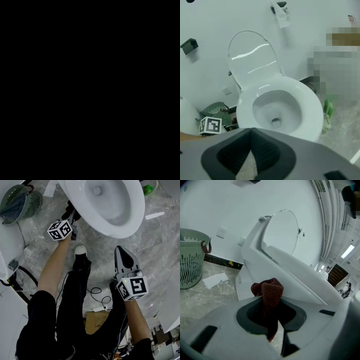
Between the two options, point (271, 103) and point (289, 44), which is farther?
point (289, 44)

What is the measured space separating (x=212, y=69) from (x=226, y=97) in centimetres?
41.4

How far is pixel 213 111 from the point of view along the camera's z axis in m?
0.78

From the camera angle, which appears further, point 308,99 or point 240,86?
point 240,86

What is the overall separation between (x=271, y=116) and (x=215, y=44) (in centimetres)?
95.2

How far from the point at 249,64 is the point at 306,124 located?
0.50 metres

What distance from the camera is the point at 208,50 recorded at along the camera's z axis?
650 mm

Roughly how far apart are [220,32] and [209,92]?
76.0 cm

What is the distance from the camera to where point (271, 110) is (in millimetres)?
598

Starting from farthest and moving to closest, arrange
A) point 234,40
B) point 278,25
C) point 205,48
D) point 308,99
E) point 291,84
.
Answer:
1. point 278,25
2. point 205,48
3. point 234,40
4. point 291,84
5. point 308,99

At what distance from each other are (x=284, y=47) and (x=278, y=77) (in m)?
0.61

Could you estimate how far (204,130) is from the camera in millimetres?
193

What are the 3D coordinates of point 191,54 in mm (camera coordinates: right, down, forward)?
(-908, -445, 584)

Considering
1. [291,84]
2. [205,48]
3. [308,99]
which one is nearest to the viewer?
[308,99]

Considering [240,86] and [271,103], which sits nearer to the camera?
[240,86]

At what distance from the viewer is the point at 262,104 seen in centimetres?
54.8

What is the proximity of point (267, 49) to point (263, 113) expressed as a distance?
1.561 ft

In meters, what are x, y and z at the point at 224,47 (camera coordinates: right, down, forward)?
(-0.486, -0.486, 0.709)

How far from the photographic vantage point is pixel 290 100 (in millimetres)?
445

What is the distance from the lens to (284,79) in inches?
19.23

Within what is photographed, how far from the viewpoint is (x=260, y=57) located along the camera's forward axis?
0.55m

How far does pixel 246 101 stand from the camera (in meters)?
0.41

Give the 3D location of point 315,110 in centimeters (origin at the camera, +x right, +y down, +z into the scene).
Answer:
(14.7, 6.3, 24.0)
